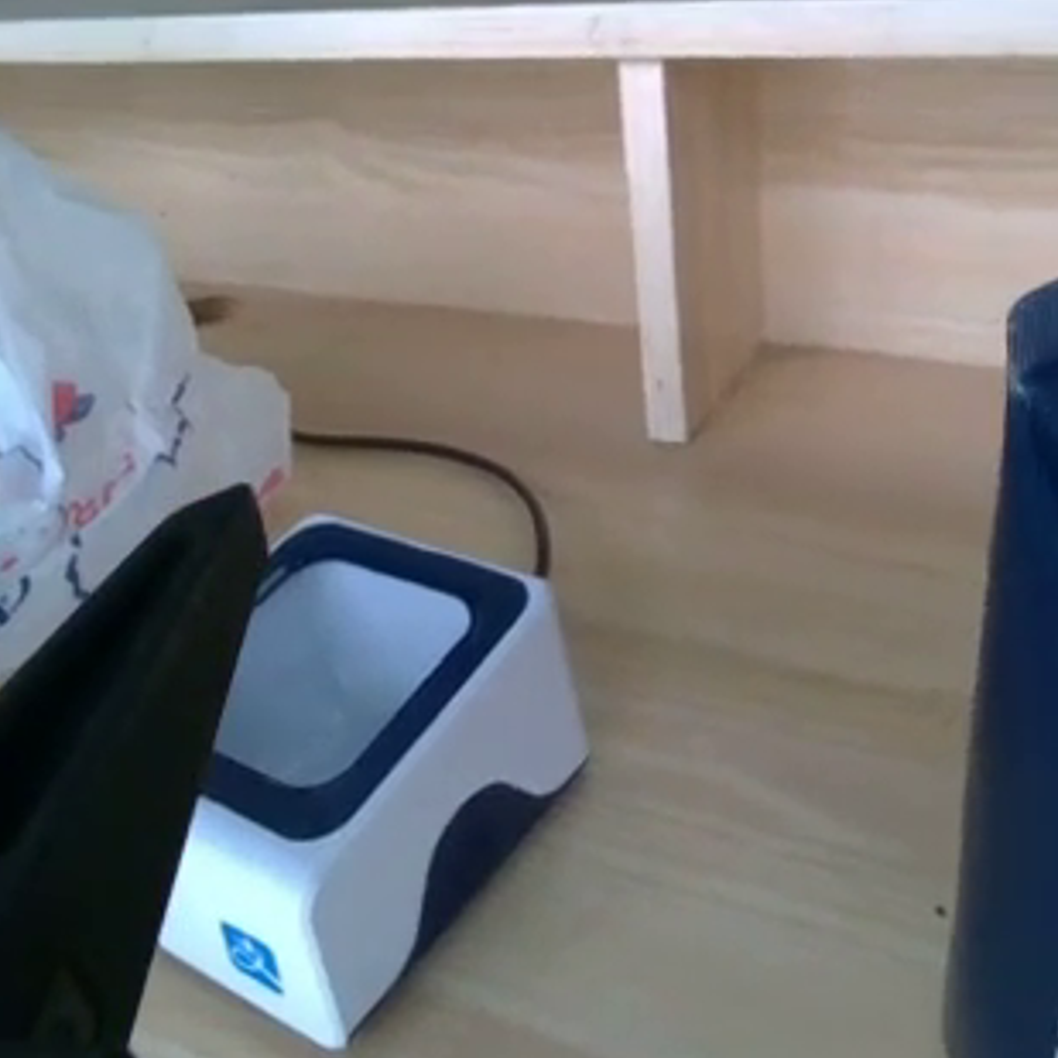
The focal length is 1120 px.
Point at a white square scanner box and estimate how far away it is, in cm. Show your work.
Position in the image: (402, 741)
Edges: (313, 1038), (458, 556)
Size in the image = √((458 - 313)² + (1038 - 556)²) = 503 px
True size ≈ 12.0 cm
Depth = focal length · true size / size in the image = 1120 · 12.0 / 503 = 26.7 cm
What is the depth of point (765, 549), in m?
0.396
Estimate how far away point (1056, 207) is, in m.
0.446
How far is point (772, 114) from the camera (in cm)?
47.2
